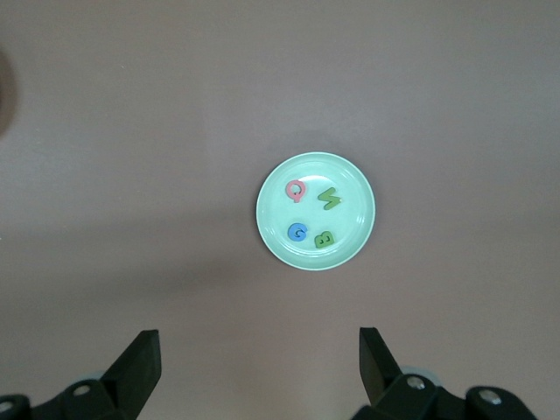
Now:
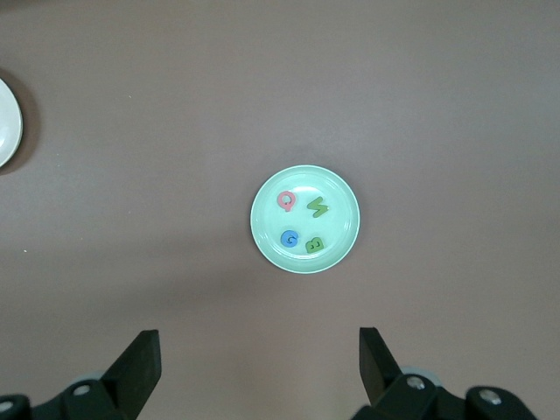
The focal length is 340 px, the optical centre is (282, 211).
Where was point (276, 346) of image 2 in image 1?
[278, 345]
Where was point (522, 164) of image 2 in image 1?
[547, 159]
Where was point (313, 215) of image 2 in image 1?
[324, 207]
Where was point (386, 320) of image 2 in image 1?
[394, 320]
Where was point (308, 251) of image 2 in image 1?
[317, 246]
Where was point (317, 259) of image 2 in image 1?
[326, 255]
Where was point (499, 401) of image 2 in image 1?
on the gripper
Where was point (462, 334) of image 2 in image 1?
[472, 336]
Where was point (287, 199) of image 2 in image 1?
[296, 189]
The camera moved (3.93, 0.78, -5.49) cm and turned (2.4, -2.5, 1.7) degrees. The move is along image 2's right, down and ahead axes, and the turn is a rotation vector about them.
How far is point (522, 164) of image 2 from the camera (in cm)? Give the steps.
Same point in image 1: (547, 159)
Lens distortion: small
With the camera's turn undone = (547, 159) rotated by (-2.4, 2.5, -1.7) degrees = (568, 164)
Parallax in x = 568 − 522 = 46 px
Pixels from centre = 568 − 282 = 286 px
Depth = (focal length × move right − pixels from centre × move ahead) / parallax = (340 × 3.93 − 286 × (-5.49)) / 46 = (1336.2 − (-1570.14)) / 46 = 2906.34 / 46 = 63.2 cm
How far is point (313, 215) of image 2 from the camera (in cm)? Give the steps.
Same point in image 1: (324, 207)
Lens distortion: small
With the camera's turn undone = (324, 207) rotated by (-2.4, 2.5, -1.7) degrees = (339, 220)
Parallax in x = 339 − 313 = 26 px
Pixels from centre = 339 − 282 = 57 px
Depth = (focal length × move right − pixels from centre × move ahead) / parallax = (340 × 3.93 − 57 × (-5.49)) / 26 = (1336.2 − (-312.93)) / 26 = 1649.13 / 26 = 63.4 cm
